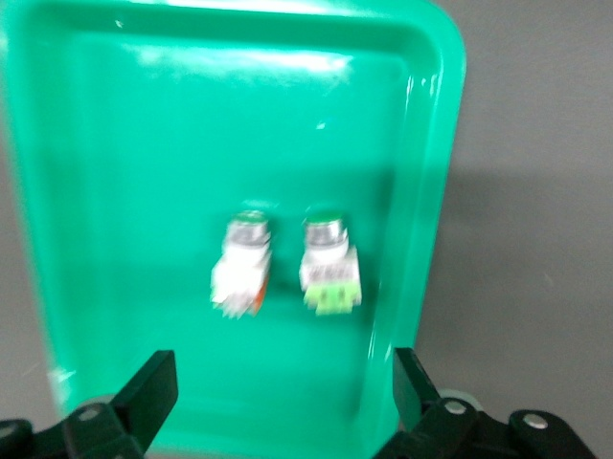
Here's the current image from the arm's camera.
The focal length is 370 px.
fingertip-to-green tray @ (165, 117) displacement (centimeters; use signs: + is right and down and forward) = -8.5, -13.2, +9.2
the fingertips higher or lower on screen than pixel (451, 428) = higher
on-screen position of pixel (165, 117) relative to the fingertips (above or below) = above
